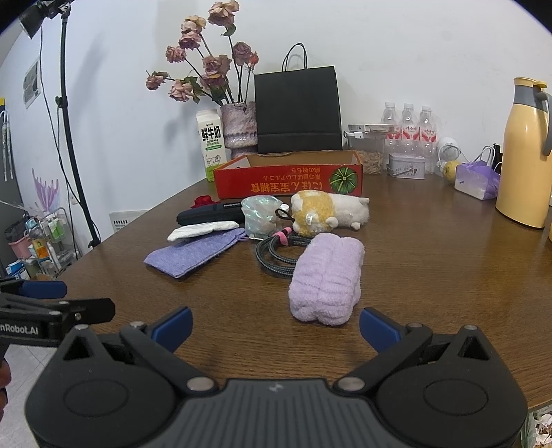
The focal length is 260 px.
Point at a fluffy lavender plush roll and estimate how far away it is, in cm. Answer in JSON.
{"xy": [324, 288], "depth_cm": 20.2}
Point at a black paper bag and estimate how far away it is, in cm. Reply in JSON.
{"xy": [297, 103], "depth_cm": 65.4}
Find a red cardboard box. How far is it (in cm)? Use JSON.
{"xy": [330, 171], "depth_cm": 49.6}
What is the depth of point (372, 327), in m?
0.11
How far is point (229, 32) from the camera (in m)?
0.47
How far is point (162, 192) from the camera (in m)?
1.06
